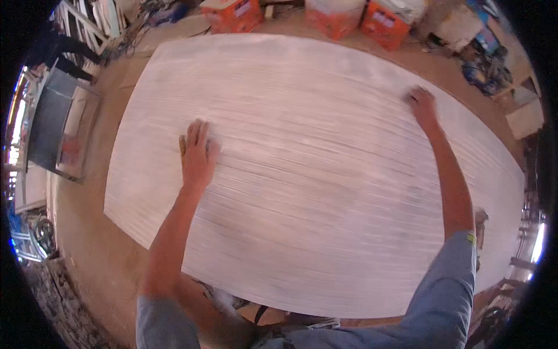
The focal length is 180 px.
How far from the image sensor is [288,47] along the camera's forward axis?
412mm

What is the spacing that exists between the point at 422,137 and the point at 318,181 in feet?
1.095

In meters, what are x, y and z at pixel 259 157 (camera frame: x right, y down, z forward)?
(-0.039, -0.026, 0.393)

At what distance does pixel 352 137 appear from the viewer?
376mm

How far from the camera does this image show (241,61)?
41.7 centimetres

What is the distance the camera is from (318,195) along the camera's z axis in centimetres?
37.1

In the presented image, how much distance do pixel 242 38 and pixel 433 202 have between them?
2.410 ft

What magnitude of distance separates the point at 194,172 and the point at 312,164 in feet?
0.868

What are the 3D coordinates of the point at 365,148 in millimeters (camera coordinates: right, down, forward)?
(202, -49, 371)

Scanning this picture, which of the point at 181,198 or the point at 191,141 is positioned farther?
the point at 191,141

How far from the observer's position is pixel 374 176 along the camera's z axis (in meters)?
0.362

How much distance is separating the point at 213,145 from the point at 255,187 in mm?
143

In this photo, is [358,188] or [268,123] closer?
[358,188]

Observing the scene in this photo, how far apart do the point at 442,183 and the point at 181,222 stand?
21.78 inches

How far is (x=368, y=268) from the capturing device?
0.343 meters

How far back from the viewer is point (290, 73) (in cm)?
40.1

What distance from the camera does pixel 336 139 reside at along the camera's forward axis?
381mm

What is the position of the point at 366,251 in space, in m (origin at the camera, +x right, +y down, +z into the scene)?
(0.208, 0.190, 0.345)

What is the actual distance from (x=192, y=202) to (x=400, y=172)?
48.7 centimetres

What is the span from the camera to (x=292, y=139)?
39.2 centimetres
